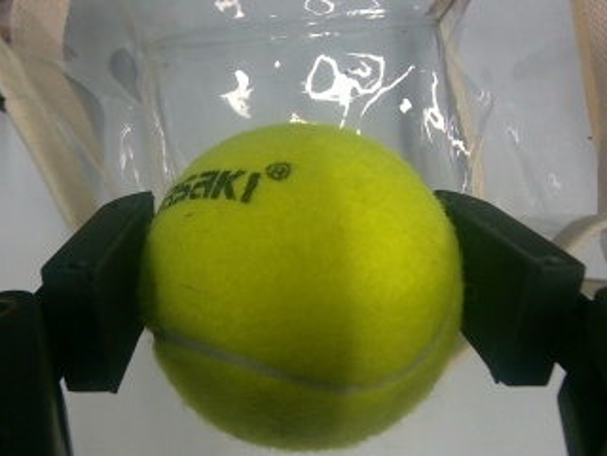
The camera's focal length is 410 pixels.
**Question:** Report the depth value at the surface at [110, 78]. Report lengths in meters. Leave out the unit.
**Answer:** 0.309

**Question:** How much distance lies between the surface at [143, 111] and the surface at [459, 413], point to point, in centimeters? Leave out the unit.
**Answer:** 34.0

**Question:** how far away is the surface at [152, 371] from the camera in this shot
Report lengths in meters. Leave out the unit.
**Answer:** 0.303

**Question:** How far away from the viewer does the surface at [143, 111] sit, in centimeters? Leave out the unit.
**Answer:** 31.7

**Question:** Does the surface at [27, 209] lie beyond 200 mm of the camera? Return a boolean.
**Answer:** True

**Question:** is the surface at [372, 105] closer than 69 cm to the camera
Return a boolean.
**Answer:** True

